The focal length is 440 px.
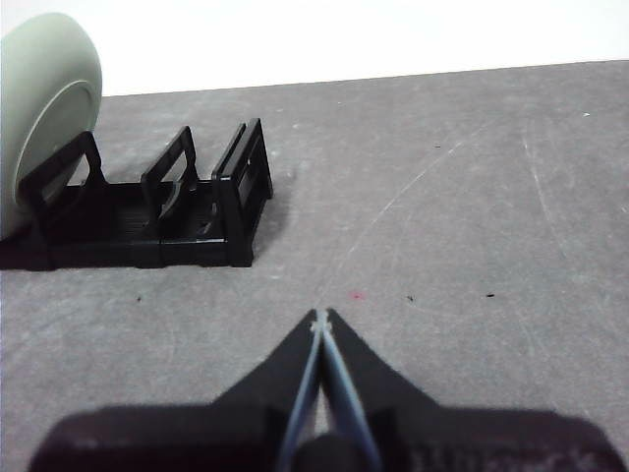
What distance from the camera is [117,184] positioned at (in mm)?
444

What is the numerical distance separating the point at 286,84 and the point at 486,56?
33.0 centimetres

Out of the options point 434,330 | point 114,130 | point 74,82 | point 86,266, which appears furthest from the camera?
point 114,130

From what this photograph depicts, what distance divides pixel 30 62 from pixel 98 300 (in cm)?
16.8

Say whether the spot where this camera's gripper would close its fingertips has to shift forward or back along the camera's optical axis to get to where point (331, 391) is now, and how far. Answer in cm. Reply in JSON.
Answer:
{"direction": "back", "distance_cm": 3.0}

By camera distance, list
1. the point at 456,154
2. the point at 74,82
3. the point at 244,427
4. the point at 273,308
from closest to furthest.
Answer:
1. the point at 244,427
2. the point at 273,308
3. the point at 74,82
4. the point at 456,154

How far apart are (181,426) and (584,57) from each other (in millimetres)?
848

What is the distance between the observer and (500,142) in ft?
1.626

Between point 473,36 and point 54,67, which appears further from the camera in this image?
point 473,36

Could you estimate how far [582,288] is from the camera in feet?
0.984

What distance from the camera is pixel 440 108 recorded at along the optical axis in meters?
0.596

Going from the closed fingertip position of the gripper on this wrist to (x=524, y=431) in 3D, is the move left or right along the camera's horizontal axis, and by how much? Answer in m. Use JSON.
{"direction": "right", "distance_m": 0.025}

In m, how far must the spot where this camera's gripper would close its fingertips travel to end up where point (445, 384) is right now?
0.145

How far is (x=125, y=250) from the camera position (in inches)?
13.96

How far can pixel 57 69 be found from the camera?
1.028 feet

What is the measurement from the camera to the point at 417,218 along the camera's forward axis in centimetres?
38.5

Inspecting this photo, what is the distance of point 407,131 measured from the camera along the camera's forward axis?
0.545 m

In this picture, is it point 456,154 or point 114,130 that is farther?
point 114,130

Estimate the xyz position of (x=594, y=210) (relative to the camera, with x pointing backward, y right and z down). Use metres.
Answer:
(-0.372, 0.227, -0.020)

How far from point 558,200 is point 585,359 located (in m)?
0.178

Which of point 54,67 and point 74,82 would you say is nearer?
point 54,67

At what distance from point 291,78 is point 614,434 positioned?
681 millimetres

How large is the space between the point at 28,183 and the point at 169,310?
0.144m

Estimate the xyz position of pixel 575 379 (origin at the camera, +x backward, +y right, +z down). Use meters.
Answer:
(-0.244, 0.139, 0.079)

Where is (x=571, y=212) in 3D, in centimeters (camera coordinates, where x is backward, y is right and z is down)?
(-37.1, 20.8, -1.8)

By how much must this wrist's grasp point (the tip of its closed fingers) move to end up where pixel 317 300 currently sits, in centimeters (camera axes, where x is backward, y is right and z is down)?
(-17.8, -0.3, 2.1)

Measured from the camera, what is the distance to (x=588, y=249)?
1.090 feet
